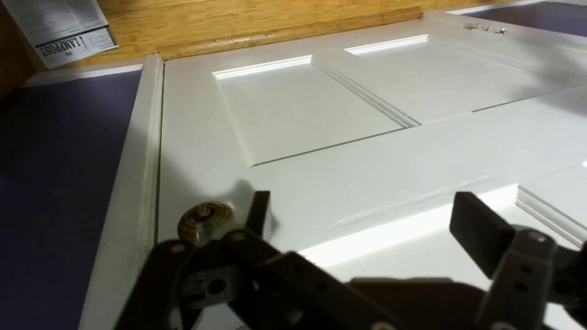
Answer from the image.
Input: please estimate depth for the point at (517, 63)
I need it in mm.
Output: Around 718mm
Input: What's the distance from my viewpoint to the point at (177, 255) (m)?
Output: Around 0.103m
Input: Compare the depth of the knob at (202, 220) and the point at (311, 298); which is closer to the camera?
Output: The point at (311, 298)
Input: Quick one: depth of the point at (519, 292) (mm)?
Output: Around 82mm
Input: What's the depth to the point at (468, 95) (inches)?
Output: Around 24.1in
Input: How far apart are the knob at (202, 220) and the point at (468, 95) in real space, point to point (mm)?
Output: Around 536mm
